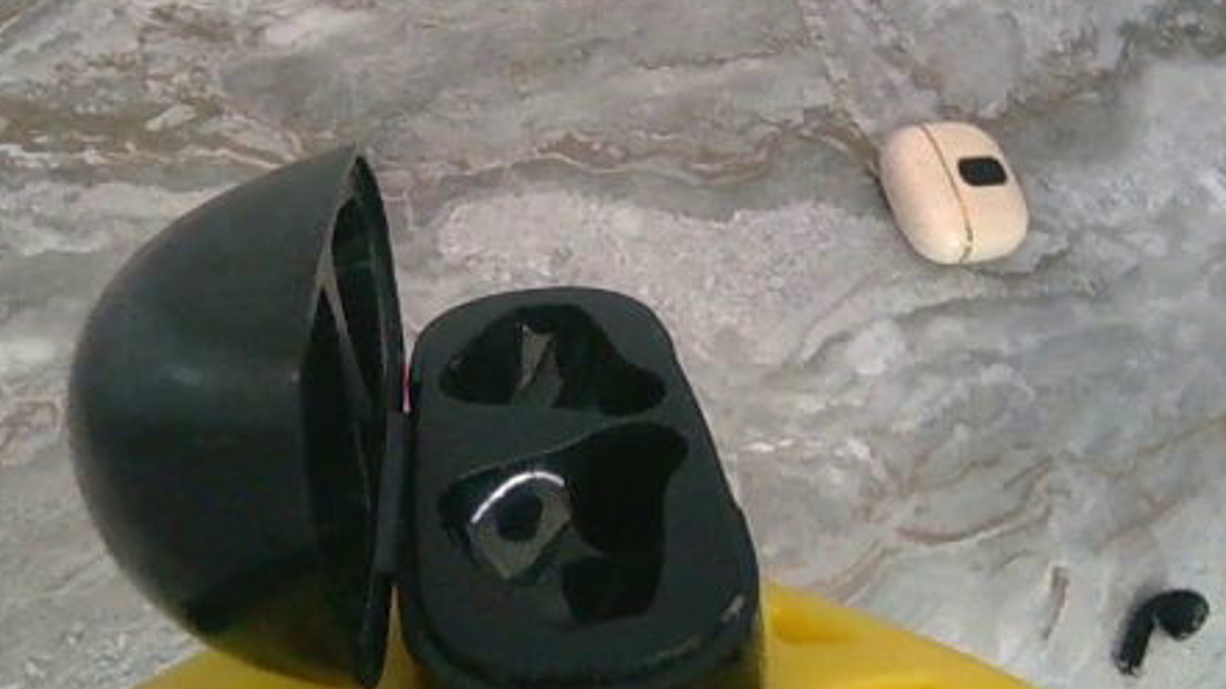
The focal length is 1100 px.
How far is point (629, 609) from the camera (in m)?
0.067
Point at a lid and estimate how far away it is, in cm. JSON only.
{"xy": [240, 354], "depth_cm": 6.0}
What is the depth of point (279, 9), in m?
0.402
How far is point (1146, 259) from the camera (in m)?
0.399
